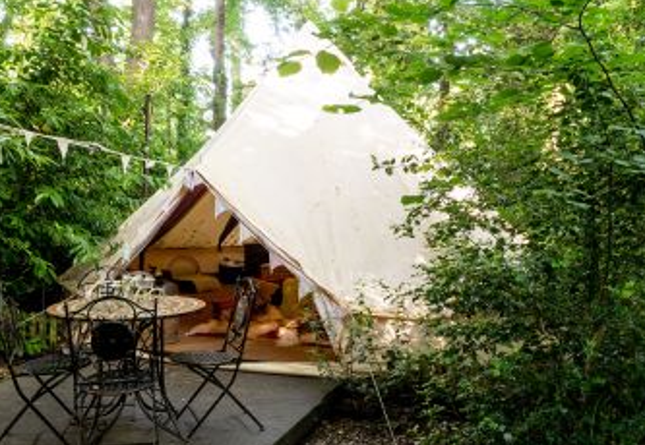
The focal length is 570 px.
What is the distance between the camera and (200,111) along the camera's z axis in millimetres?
10132

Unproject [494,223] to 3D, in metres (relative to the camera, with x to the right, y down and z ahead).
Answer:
(0.97, 0.00, 3.33)

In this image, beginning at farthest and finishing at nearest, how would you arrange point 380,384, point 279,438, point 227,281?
point 227,281
point 380,384
point 279,438

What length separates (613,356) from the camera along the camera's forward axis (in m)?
2.70

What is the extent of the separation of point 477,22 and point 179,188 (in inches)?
133

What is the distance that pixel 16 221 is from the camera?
4895mm

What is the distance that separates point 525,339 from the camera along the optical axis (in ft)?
9.56

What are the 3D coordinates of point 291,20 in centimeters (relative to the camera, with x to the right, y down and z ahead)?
(-115, -706, 1971)

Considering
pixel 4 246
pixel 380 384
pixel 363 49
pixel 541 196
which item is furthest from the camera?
pixel 4 246

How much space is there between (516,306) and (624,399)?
0.60 metres

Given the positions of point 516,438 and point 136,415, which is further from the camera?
point 136,415

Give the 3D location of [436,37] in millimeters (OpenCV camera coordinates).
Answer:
(409, -678, 2110)

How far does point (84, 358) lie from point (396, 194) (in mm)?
3177

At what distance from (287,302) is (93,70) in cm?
330

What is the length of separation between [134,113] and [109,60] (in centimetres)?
77

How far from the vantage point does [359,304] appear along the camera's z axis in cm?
448

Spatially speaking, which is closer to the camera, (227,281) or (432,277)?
(432,277)

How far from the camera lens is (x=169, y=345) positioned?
5.67m

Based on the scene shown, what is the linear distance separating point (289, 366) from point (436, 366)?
5.39ft

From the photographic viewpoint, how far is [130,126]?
22.3 ft

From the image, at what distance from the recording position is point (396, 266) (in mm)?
5050

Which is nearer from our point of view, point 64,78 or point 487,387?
point 487,387

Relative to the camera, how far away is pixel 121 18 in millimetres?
5718
